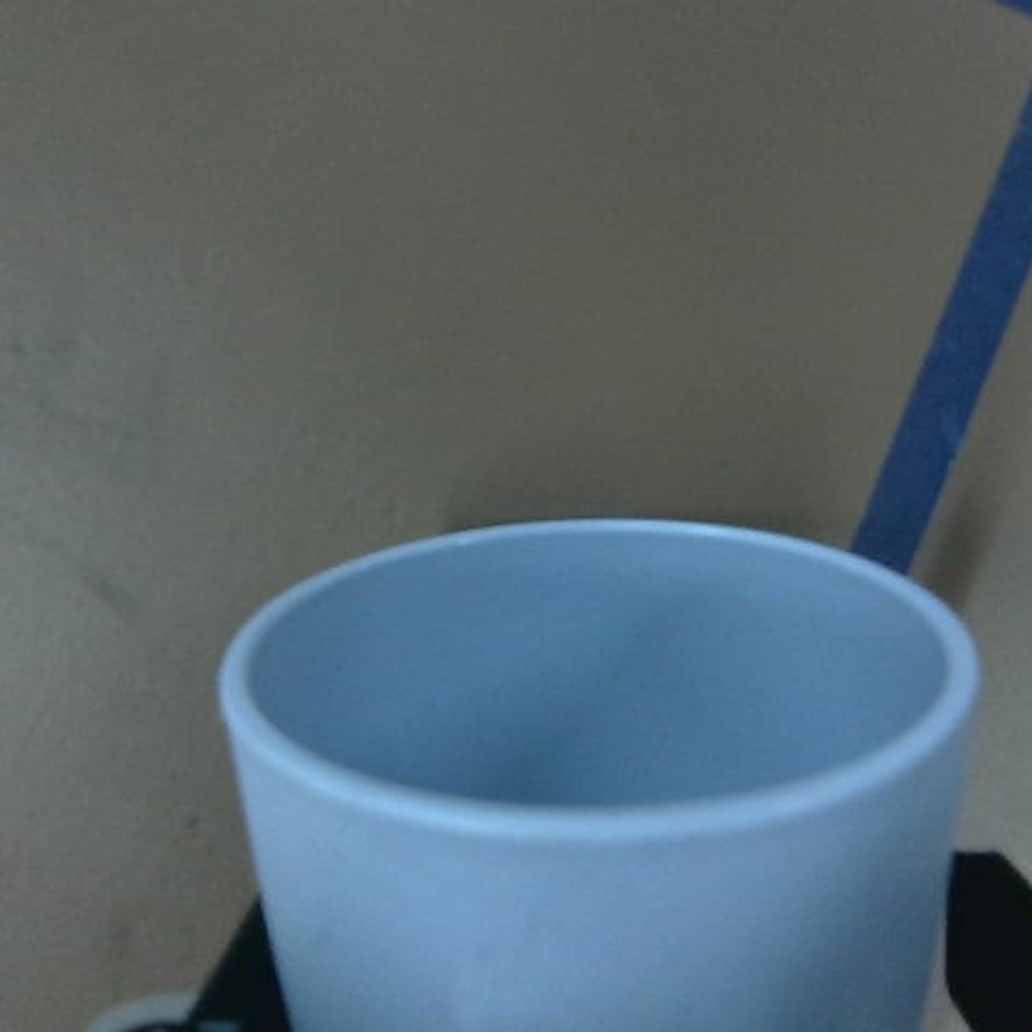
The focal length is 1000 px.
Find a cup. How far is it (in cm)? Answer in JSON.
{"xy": [583, 775], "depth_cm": 15.3}
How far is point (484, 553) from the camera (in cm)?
14.6
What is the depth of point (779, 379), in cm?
14.9
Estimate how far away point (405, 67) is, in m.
0.138
